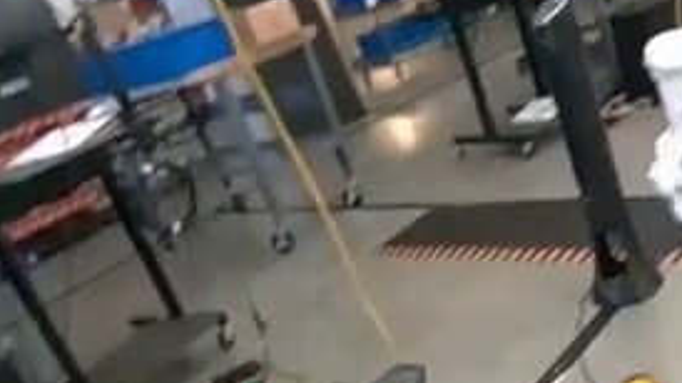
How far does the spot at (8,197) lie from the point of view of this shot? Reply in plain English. The spot at (8,197) sits 2.98 m from the camera.
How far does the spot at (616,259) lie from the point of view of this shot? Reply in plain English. The spot at (616,259) sits 2.58 m from the camera.
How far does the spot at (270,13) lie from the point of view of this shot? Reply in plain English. The spot at (270,13) sits 4.26 m from the camera.
